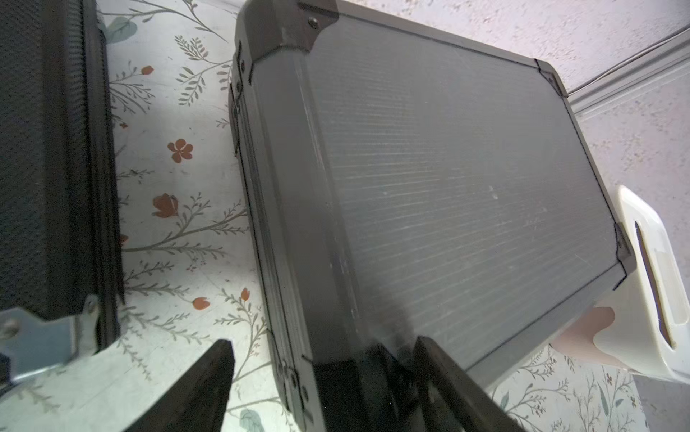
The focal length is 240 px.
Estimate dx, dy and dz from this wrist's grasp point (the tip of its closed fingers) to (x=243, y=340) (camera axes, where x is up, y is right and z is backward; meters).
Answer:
(-0.023, -0.053, -0.055)

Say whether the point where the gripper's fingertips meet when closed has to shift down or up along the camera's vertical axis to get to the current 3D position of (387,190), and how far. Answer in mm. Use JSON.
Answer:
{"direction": "up", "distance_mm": 60}

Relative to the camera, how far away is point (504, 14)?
11.46 inches

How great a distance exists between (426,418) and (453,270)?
54 mm

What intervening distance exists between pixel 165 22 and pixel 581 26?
48.7cm

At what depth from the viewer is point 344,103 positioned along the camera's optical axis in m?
0.104

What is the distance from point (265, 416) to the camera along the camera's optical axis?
14.5cm

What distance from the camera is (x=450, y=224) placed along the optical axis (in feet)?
0.377

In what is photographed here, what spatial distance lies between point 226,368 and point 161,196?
112 mm

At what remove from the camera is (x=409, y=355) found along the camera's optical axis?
8.0 centimetres

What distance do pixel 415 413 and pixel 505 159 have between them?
0.137m

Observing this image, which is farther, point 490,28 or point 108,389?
point 490,28

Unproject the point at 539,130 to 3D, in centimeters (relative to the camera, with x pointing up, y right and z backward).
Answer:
(5.5, 14.9, -16.9)

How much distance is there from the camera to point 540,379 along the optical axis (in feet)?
0.788

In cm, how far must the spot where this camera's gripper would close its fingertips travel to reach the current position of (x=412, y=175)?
8.0

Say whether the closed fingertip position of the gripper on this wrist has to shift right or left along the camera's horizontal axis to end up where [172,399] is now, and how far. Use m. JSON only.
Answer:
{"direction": "left", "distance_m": 0.042}

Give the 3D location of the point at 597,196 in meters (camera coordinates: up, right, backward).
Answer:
(0.014, 0.240, -0.215)

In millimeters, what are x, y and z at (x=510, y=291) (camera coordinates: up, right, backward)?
(-37, 93, -123)

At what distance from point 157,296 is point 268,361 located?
0.246ft

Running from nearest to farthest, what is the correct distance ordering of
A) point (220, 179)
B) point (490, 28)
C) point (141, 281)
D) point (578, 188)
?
1. point (141, 281)
2. point (220, 179)
3. point (578, 188)
4. point (490, 28)

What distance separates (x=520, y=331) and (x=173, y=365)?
0.184m

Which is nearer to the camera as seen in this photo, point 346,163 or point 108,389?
point 346,163

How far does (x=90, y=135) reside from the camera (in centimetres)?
11.9

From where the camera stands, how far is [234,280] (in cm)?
15.7

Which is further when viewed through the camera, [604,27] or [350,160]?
[604,27]

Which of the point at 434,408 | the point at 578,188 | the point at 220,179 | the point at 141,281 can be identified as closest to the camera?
the point at 434,408

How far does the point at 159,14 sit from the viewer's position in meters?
0.180
